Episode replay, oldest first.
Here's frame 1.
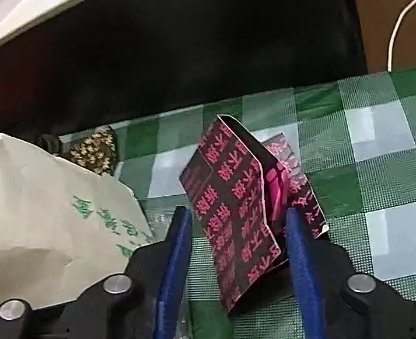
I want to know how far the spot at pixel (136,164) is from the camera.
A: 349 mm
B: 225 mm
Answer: B
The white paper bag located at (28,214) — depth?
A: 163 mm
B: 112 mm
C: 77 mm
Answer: B
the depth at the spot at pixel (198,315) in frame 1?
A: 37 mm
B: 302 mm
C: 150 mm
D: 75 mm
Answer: C
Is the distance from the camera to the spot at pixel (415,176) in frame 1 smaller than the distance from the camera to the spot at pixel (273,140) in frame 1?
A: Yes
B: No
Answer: A
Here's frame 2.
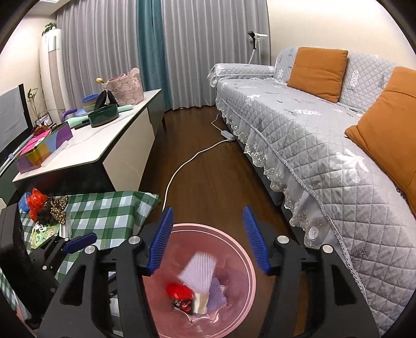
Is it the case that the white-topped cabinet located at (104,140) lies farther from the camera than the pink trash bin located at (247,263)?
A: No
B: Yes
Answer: B
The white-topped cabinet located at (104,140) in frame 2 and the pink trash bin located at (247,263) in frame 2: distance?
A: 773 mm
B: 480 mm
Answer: B
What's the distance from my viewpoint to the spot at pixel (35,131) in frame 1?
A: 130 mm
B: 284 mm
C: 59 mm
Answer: B
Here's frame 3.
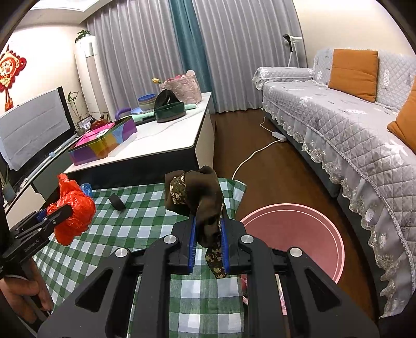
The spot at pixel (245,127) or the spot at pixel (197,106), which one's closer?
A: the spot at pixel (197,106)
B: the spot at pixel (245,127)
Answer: A
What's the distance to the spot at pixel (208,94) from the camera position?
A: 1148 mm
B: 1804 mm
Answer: A
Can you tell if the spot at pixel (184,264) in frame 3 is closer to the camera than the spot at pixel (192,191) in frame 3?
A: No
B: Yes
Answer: B
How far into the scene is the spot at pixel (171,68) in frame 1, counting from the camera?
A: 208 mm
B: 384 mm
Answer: A
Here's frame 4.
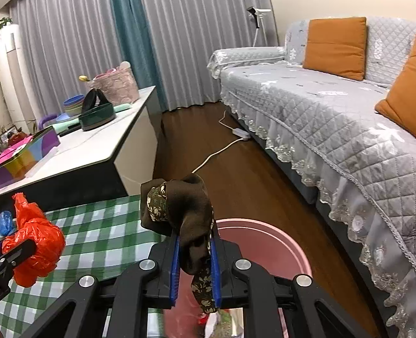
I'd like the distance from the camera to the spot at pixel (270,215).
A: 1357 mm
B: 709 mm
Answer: B
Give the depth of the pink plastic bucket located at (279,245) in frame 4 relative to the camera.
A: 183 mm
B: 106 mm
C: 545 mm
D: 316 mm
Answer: D
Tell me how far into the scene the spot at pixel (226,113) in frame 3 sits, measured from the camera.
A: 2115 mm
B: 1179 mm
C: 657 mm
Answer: A
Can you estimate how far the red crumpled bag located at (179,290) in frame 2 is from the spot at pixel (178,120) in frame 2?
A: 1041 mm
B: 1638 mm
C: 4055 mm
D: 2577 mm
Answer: B
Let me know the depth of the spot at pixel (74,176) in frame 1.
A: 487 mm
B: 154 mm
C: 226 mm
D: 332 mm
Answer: B
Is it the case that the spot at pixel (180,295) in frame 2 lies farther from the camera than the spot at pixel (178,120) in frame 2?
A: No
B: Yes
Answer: A
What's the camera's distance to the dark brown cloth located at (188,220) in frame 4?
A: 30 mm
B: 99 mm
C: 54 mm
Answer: B
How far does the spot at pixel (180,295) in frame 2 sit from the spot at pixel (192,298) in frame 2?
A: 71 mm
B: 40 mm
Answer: B
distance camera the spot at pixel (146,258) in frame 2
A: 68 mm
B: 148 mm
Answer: A
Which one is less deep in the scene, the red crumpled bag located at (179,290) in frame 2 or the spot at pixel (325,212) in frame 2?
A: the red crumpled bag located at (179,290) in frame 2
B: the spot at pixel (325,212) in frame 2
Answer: B
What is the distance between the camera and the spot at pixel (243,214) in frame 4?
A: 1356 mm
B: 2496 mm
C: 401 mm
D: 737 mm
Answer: D
